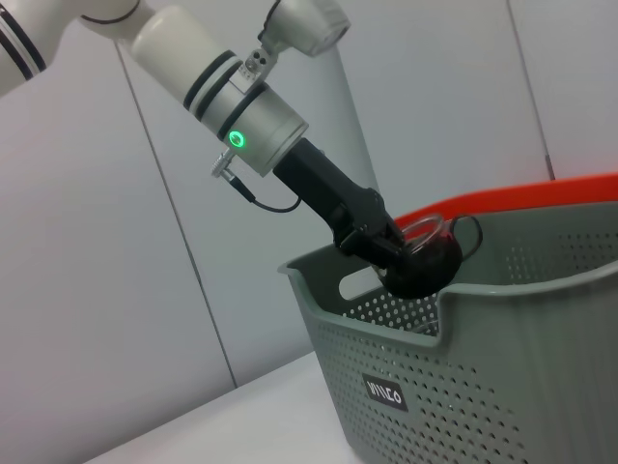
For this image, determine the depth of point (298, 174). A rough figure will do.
approximately 20 in
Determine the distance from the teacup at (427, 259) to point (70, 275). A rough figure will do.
approximately 20 in
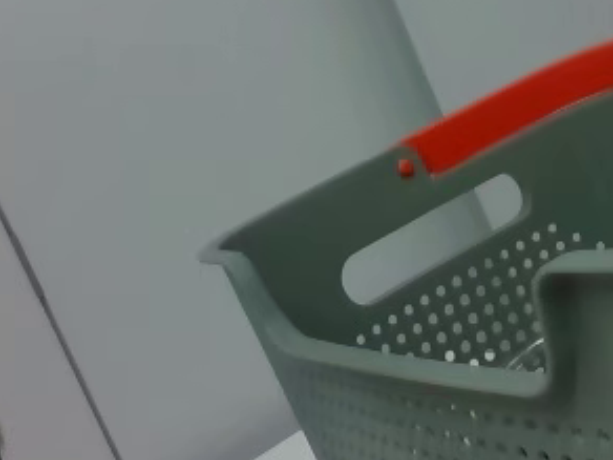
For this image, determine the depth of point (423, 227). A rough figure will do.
approximately 39 in
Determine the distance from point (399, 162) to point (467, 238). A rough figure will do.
approximately 15 in
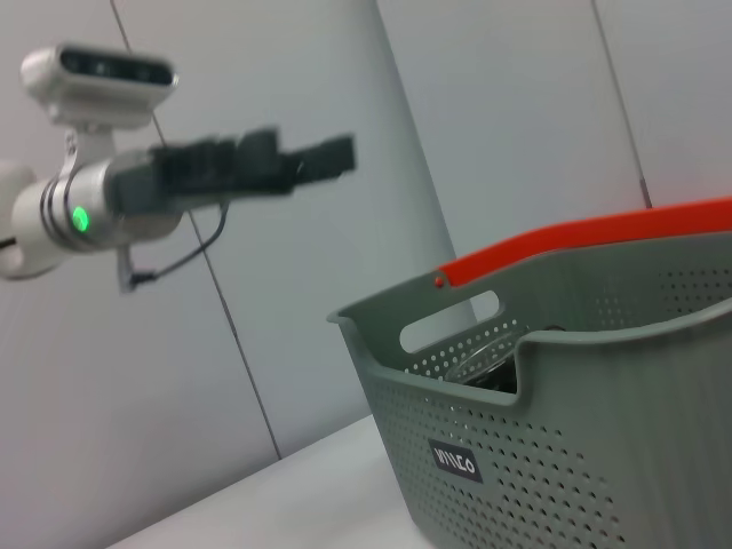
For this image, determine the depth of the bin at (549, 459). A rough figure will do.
approximately 14 in
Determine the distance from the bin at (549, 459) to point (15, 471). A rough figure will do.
approximately 26 in
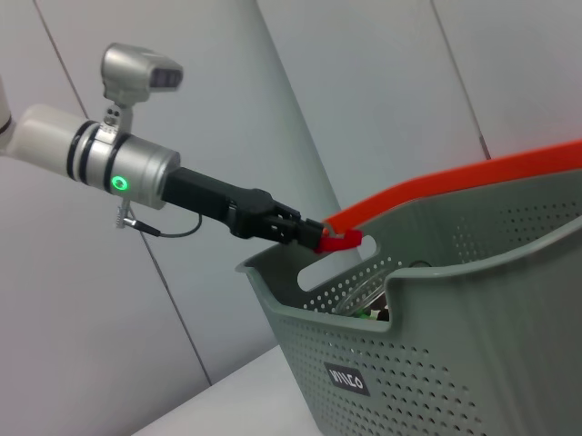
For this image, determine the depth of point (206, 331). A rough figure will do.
approximately 35 in
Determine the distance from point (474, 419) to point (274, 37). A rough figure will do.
approximately 29 in
